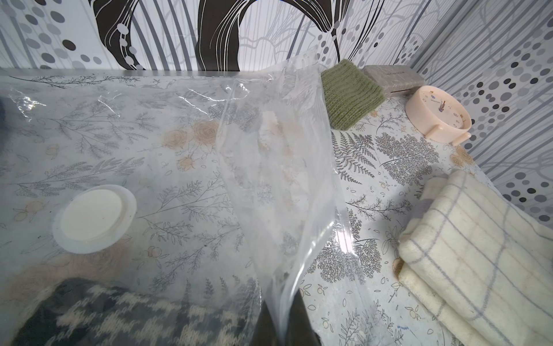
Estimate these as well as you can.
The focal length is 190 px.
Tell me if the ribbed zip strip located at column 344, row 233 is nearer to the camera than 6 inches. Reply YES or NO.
NO.
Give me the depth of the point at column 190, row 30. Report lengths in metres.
The camera is 0.30 metres from the point at column 190, row 30.
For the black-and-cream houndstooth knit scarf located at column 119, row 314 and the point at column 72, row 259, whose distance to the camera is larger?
Probably the point at column 72, row 259.
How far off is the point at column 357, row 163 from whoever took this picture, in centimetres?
Somewhere near 32 centimetres.
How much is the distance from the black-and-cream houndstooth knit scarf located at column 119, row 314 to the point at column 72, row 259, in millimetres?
About 74 millimetres.
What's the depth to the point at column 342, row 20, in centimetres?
That's 37 centimetres.
